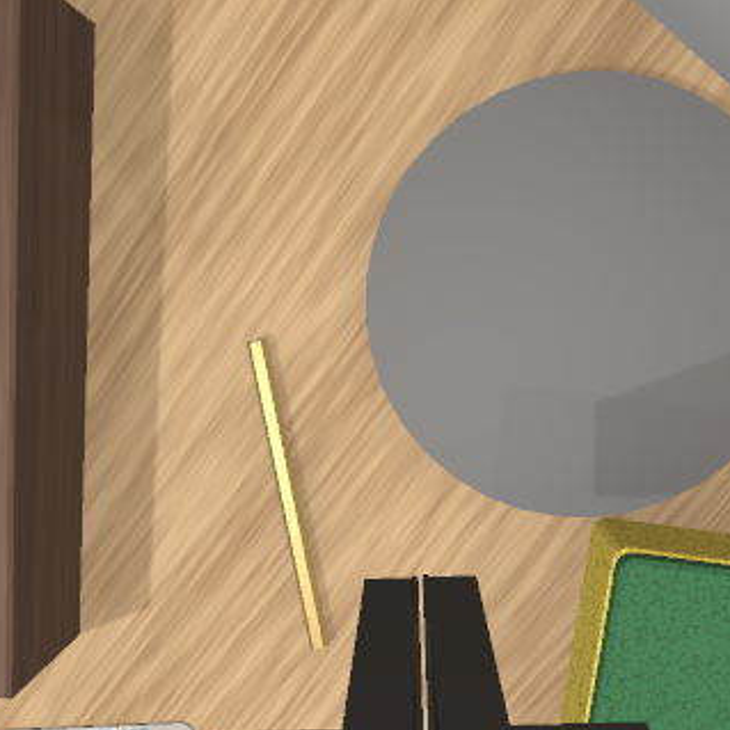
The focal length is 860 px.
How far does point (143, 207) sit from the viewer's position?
0.649ft

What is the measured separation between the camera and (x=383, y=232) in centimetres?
19.0

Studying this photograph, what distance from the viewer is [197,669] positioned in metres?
0.206

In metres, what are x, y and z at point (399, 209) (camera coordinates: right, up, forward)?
(0.008, 0.033, 0.189)

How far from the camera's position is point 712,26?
170 millimetres

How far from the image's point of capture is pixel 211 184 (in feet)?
0.643

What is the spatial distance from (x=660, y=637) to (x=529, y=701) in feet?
0.164

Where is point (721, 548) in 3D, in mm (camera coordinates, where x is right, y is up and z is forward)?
(75, -38, 176)

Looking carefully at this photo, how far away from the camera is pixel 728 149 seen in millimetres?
182

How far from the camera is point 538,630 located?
19.8cm

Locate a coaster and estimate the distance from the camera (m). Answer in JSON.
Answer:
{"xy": [589, 294], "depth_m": 0.187}

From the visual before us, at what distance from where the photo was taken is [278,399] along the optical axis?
196 millimetres
